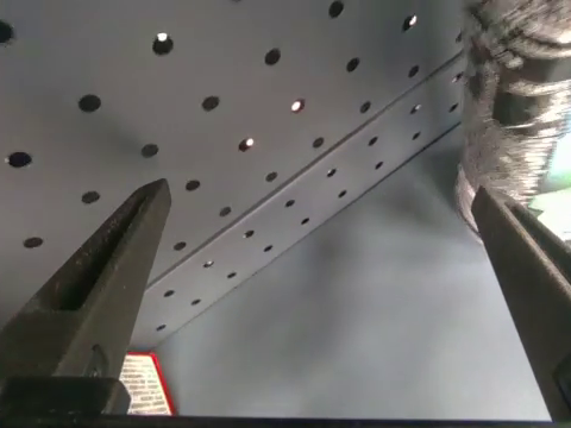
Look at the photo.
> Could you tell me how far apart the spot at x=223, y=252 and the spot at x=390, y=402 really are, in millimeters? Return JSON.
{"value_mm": 105}
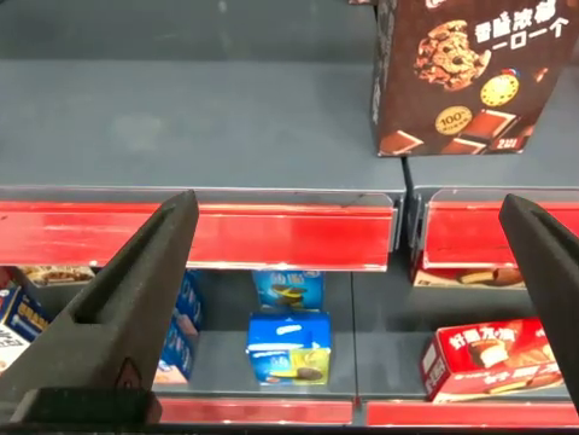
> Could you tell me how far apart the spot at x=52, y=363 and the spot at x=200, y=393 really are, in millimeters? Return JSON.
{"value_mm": 525}
